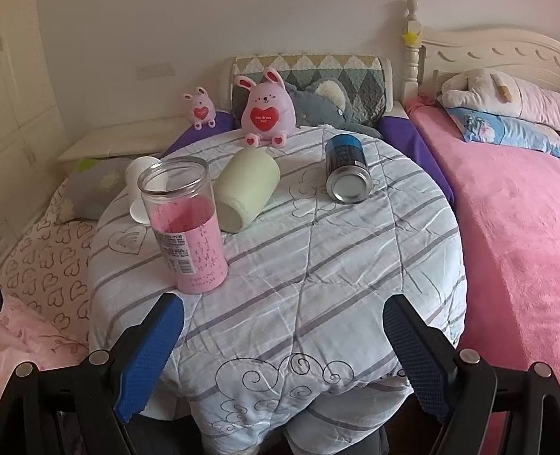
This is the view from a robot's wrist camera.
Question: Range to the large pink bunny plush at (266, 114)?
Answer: 552 mm.

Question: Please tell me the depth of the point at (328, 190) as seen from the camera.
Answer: 406 mm.

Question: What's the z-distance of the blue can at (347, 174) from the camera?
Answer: 382 mm.

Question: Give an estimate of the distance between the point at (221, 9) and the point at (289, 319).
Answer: 1446 mm.

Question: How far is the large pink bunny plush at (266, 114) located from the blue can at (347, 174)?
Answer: 257 mm.

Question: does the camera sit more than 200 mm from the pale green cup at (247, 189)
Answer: Yes.

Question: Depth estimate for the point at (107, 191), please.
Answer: 1116 mm.

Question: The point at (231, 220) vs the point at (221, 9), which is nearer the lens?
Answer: The point at (231, 220).

